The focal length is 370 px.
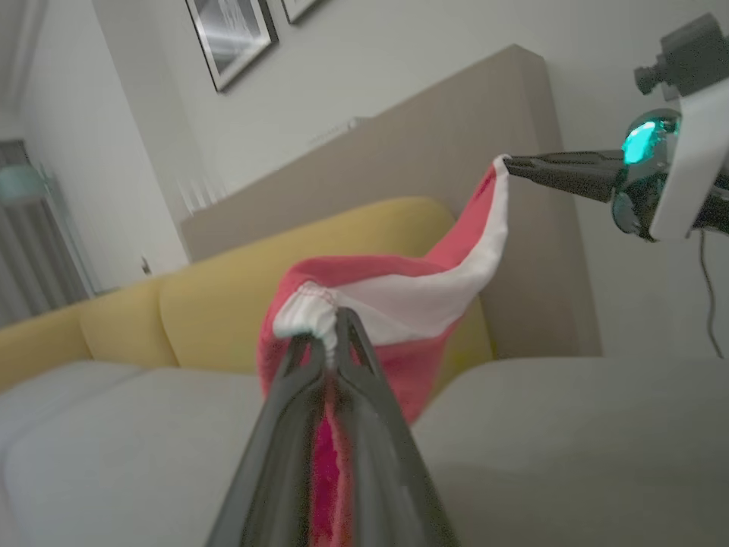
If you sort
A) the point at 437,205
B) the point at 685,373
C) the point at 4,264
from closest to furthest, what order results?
the point at 685,373 < the point at 437,205 < the point at 4,264

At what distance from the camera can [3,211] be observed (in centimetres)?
254.5

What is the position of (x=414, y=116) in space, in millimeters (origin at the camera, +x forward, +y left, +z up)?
(924, -120, 378)

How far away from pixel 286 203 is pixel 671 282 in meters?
1.090

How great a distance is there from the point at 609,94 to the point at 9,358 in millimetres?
2894

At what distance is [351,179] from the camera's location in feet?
3.543

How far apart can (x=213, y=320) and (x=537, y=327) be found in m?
0.912

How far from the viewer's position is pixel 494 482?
0.374 m

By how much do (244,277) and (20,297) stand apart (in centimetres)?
280.3

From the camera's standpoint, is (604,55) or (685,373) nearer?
(685,373)

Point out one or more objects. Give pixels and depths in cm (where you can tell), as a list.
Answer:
- garment (418,296)
- beige panel (449,152): 90.4 cm

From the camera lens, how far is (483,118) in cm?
84.1

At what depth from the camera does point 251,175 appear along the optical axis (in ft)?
5.546

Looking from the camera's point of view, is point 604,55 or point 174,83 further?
point 174,83

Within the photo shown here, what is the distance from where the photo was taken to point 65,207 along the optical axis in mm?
2549

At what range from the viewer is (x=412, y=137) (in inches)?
37.15

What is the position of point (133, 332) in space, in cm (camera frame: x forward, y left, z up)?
(154.9, 103.2, -26.2)

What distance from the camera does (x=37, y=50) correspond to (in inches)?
80.36
